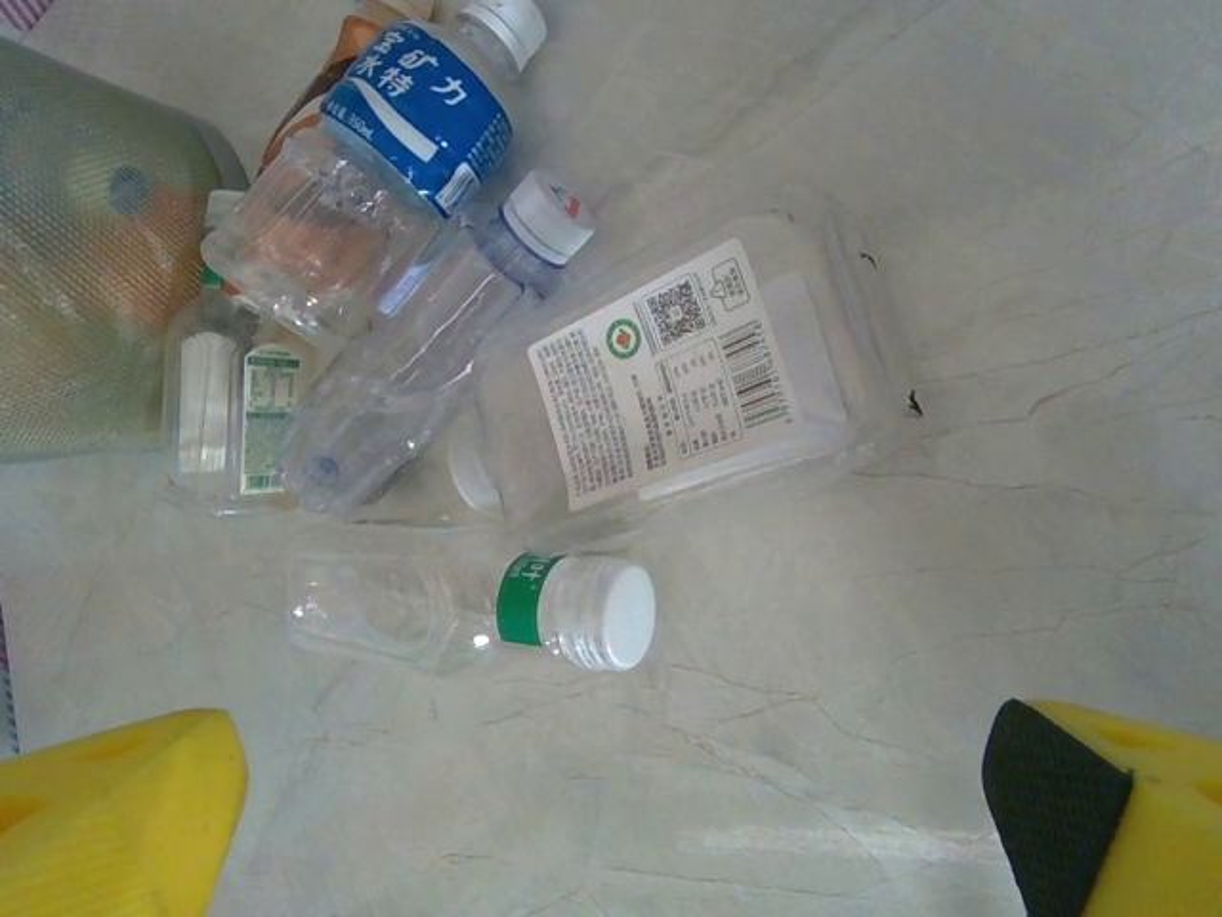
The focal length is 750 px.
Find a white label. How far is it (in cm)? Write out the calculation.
Pixel: (669, 383)
Opposite edges: (628, 295), (689, 470)
Apparent size = sqrt((689 - 628)^2 + (470 - 295)^2) = 185 px
Actual size: about 5.9 cm
Depth = focal length * actual size / apparent size = 750 * 5.9 / 185 = 23.9 cm
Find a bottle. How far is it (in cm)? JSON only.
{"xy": [325, 234], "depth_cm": 28.2}
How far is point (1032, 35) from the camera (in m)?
0.221
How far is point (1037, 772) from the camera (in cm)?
8.2
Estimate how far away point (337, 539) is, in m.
0.392
